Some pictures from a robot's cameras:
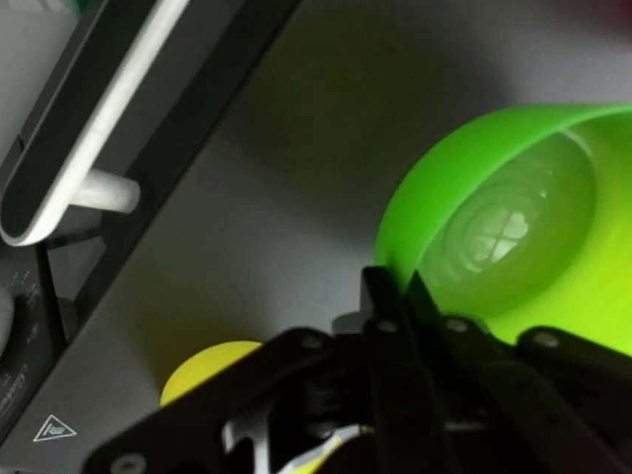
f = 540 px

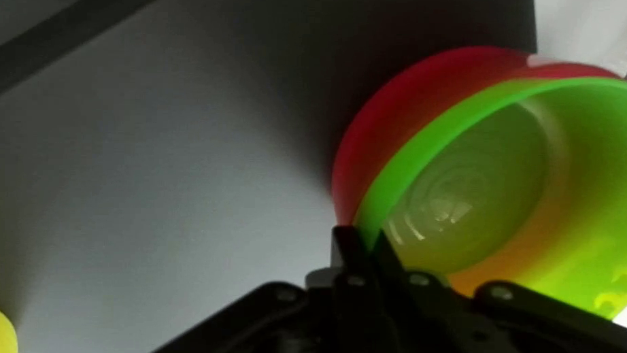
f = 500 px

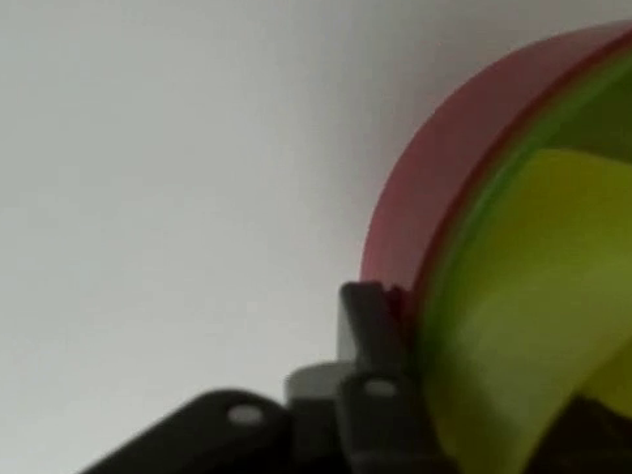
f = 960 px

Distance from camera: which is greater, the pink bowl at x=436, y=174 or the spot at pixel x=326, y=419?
the pink bowl at x=436, y=174

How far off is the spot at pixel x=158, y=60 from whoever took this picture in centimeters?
21.2 cm

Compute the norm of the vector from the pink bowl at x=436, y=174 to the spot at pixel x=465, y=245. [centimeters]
1.8 cm

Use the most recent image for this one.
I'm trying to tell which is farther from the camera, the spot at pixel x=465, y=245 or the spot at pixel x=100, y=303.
the spot at pixel x=100, y=303

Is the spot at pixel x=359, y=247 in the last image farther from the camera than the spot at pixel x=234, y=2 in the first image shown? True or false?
true

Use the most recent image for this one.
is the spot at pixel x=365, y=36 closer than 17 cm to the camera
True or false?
false

